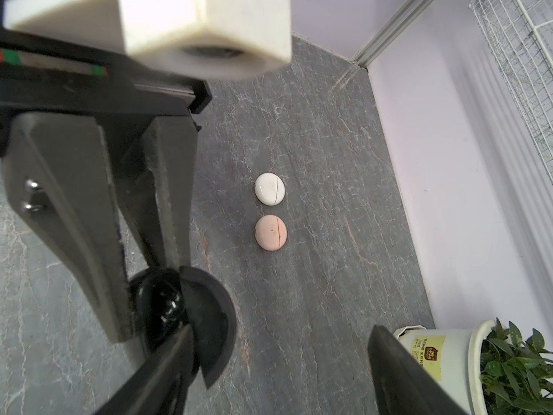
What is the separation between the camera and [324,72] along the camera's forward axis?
0.588 m

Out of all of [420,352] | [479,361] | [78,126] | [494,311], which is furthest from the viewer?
[494,311]

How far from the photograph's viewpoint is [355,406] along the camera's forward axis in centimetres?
37.7

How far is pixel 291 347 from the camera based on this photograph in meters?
0.355

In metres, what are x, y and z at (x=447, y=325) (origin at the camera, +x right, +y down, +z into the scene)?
(0.349, 0.224, 0.520)

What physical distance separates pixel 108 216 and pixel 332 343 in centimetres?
37.9

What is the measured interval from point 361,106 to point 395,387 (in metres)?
0.641

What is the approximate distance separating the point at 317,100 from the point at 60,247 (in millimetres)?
525

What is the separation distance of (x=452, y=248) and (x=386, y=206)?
0.151 m

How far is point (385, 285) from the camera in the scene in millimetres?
478

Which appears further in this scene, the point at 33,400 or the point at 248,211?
the point at 248,211

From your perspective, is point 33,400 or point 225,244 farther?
point 225,244

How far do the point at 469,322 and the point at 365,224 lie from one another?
264 millimetres

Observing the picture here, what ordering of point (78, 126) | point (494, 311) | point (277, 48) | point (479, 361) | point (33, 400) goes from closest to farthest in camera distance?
point (277, 48), point (78, 126), point (33, 400), point (479, 361), point (494, 311)

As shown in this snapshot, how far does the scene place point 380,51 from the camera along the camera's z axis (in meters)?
0.680

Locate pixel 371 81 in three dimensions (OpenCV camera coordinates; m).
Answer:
(0.270, -0.336, 0.702)

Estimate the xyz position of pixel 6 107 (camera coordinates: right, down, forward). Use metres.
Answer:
(-0.078, -0.027, 0.074)

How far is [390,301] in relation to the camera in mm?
474

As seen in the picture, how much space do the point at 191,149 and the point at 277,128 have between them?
1.190ft

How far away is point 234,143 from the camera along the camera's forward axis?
405 mm

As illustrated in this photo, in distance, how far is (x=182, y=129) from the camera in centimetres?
11.5

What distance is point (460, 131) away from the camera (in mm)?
516

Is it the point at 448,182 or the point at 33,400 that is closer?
the point at 33,400
